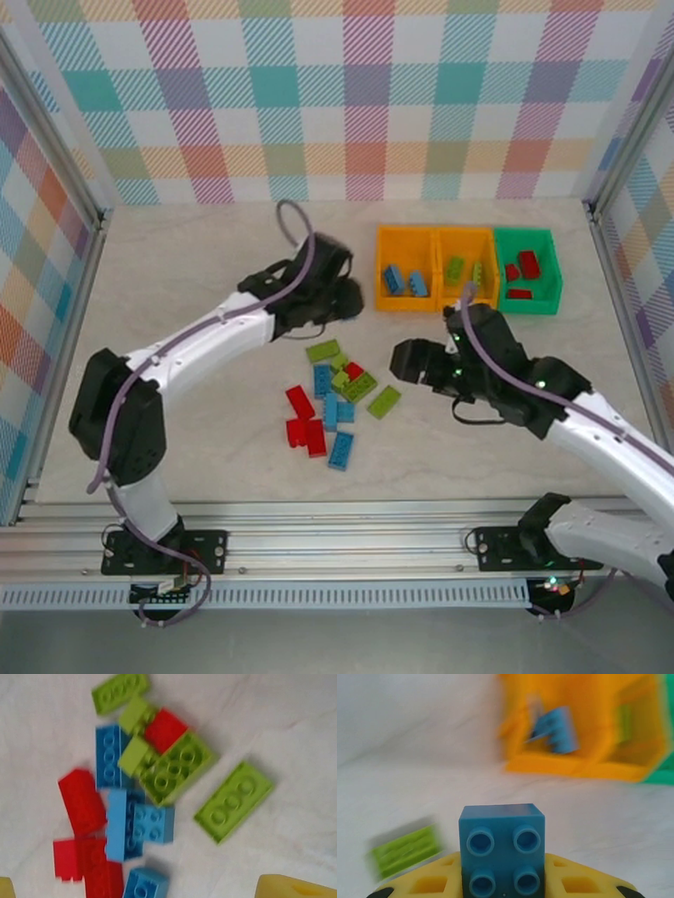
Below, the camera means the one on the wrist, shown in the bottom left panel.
[request] Fingertips to the loose legos at [154, 766]: how far in centimetres?
[reply] Approx. 20.4 centimetres
